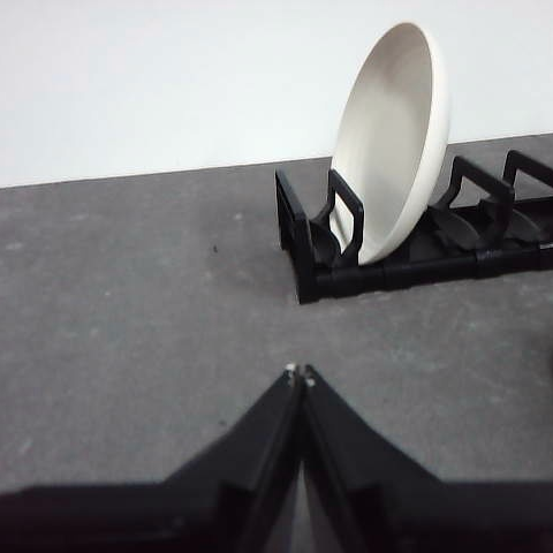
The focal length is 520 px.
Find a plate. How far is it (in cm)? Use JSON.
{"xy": [392, 135], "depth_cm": 44.5}
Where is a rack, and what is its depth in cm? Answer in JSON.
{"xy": [502, 235], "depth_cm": 44.7}
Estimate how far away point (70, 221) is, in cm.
60.5
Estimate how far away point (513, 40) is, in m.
0.770
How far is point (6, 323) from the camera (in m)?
0.423
